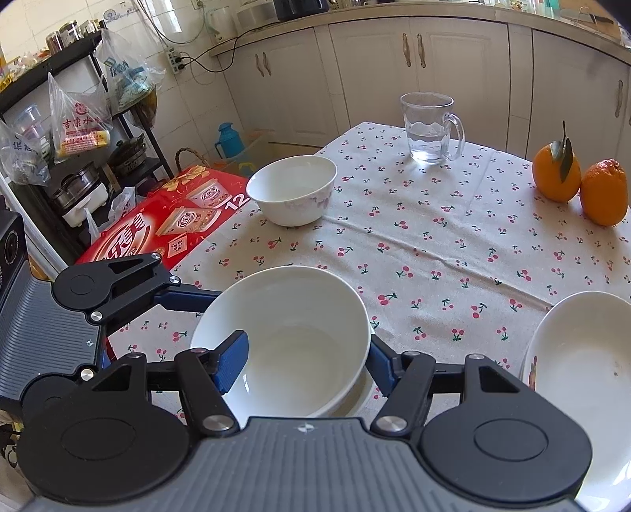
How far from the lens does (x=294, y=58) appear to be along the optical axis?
3.816ft

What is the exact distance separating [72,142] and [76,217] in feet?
1.015

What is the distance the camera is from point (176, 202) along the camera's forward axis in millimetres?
550

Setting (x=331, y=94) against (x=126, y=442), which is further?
(x=331, y=94)

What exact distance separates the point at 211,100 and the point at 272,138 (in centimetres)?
47.2

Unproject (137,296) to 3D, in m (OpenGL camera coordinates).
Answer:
(-0.103, -0.016, -0.160)

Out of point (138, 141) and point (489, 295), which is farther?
point (138, 141)

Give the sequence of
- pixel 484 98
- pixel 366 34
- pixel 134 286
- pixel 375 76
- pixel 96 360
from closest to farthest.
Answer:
pixel 96 360, pixel 134 286, pixel 484 98, pixel 366 34, pixel 375 76

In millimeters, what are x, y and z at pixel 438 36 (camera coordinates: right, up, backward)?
(473, 833, -711)

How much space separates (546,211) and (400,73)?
0.964 metres

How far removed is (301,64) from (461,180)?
1223mm

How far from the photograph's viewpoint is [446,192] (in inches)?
13.43

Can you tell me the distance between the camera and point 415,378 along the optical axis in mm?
78

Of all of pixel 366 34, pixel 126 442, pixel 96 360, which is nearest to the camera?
pixel 126 442

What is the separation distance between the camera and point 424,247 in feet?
0.953

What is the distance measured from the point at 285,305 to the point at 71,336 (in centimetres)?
13.0

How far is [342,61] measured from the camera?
104.0 cm

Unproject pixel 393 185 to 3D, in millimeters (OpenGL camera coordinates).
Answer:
(119, 116, -375)

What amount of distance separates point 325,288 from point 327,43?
1313mm

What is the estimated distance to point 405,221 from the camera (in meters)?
0.324

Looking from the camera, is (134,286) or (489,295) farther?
(489,295)

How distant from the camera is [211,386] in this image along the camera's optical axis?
2.84 inches

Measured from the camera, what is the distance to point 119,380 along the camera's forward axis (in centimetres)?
7.2
